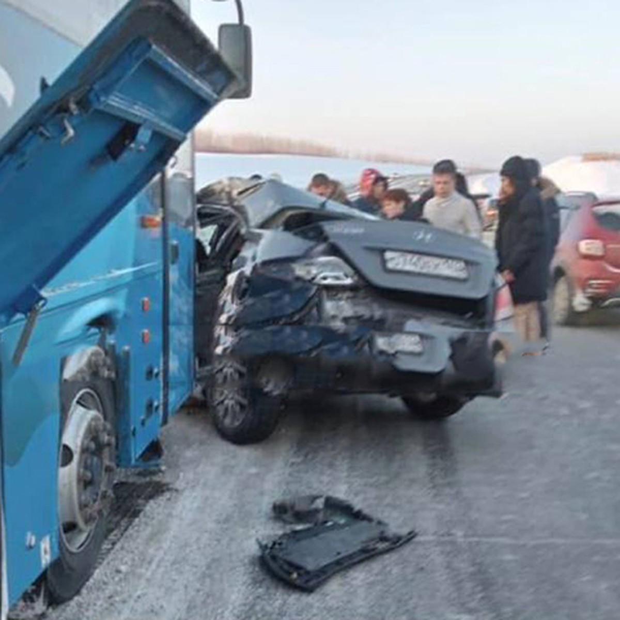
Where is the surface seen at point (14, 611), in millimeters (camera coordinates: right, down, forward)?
(-1090, 1111, 3393)

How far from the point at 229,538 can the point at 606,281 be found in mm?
7894

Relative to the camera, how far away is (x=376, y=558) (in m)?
4.19

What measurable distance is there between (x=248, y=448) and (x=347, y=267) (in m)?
1.34

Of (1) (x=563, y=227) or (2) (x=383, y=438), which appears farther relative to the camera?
(1) (x=563, y=227)

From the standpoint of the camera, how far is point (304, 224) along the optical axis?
6.55m

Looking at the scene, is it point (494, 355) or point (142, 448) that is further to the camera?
point (494, 355)

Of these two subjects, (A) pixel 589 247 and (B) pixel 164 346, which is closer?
(B) pixel 164 346

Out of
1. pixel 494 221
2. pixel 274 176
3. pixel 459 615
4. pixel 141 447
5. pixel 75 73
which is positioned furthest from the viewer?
pixel 494 221

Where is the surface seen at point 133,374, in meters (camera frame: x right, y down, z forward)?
(-0.81, 0.30, 4.22)

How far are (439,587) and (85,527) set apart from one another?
150 centimetres

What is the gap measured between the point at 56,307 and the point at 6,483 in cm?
63

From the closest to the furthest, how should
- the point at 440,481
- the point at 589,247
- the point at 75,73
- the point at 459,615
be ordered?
1. the point at 75,73
2. the point at 459,615
3. the point at 440,481
4. the point at 589,247

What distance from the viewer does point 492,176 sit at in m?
23.8

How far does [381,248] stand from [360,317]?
463 millimetres

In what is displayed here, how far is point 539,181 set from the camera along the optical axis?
9234 mm

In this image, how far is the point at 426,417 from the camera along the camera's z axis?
22.0 ft

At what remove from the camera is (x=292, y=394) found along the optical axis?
277 inches

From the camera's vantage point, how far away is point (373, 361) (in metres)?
5.33

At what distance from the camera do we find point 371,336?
17.6 feet

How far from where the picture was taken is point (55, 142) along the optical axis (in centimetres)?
225

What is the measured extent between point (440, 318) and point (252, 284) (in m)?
1.16

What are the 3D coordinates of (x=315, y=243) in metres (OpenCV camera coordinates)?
(0.04, -0.41, 5.65)
